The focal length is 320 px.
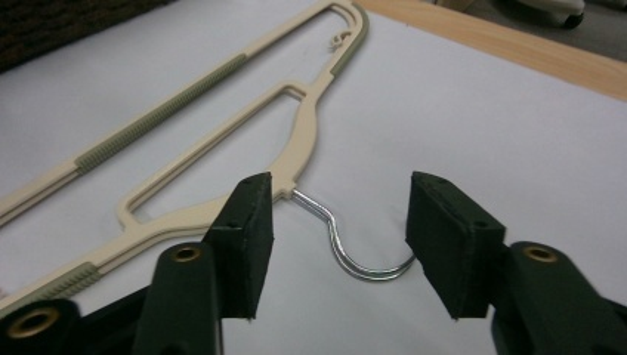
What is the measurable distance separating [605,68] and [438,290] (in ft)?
1.102

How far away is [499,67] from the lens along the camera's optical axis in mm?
265

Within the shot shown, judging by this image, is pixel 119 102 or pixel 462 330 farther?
pixel 119 102

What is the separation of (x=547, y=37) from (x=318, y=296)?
1.681m

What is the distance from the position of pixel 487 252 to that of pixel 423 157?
147 mm

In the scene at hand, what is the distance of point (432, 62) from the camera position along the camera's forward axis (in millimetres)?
272

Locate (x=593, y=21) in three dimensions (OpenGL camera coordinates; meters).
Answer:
(1.237, 0.686, -1.410)

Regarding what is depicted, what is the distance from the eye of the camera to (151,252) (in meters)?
0.176

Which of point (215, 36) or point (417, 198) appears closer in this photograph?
point (417, 198)

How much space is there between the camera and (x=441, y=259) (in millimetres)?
82

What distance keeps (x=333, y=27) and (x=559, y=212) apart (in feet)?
0.800

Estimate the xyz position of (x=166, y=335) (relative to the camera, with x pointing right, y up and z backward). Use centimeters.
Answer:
(-2.3, -2.4, -4.9)

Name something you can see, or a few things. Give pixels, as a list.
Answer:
- cream hanger (306,126)

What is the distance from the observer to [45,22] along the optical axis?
0.930ft

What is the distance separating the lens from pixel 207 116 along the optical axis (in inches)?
9.52

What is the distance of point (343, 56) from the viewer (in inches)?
10.88

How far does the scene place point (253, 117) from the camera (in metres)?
0.239
